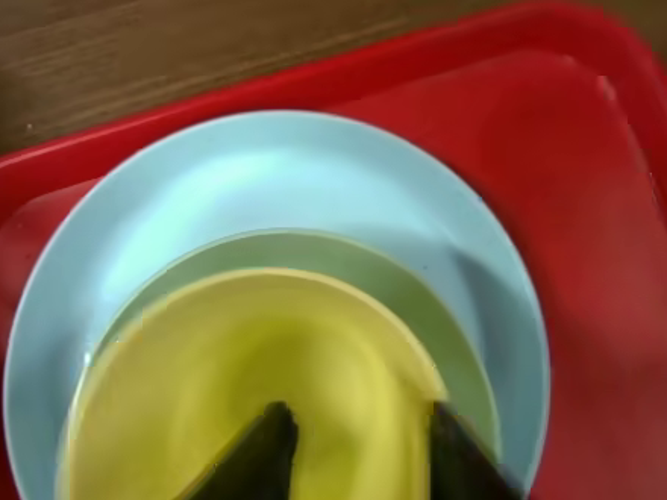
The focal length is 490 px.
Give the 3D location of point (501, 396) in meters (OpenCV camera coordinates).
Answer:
(0.057, 0.050, 0.164)

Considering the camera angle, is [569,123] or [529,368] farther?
[569,123]

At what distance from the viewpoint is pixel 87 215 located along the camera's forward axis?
0.591 ft

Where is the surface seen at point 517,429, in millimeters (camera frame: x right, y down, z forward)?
(61, 60, 159)

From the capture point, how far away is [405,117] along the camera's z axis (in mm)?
195

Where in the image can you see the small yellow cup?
(240, 373)

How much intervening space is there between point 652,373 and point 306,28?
0.193m

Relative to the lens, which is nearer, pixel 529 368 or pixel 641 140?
pixel 529 368

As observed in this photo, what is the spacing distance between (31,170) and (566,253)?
0.205 metres

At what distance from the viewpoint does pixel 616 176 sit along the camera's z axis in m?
0.189

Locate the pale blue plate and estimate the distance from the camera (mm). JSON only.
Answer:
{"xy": [285, 176], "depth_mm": 184}

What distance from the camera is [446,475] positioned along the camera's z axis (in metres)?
0.067

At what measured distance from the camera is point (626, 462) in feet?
0.565

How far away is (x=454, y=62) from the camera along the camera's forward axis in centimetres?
19.5

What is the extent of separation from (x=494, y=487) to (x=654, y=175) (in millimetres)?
176

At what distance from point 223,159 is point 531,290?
119 mm

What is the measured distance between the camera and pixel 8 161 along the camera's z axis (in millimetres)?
186

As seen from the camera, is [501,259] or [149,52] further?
[149,52]

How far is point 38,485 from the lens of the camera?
165 millimetres
